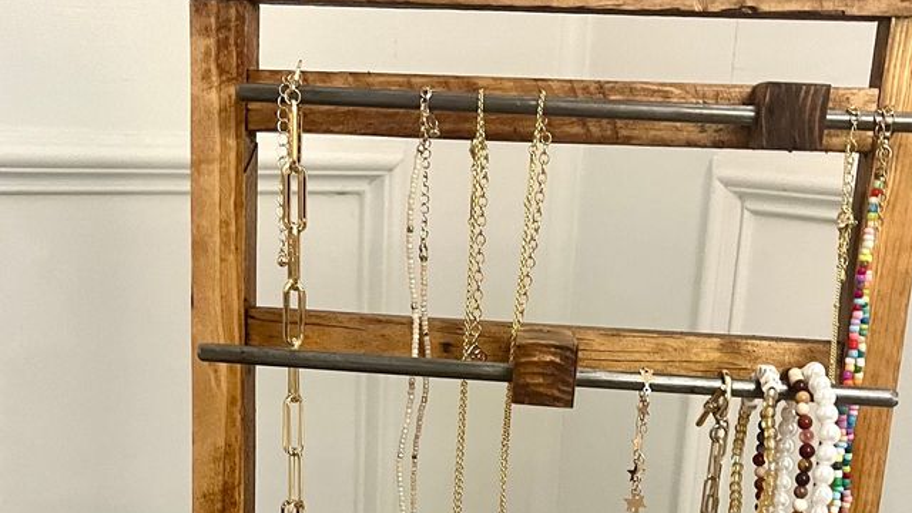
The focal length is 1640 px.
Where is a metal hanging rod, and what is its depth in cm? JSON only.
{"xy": [498, 372], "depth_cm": 71.2}
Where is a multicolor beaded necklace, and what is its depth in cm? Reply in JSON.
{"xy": [847, 425], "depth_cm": 70.2}
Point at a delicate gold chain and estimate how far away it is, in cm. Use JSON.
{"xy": [292, 339], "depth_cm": 74.3}
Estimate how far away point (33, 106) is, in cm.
92.2
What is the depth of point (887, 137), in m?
0.691
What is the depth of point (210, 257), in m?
0.741
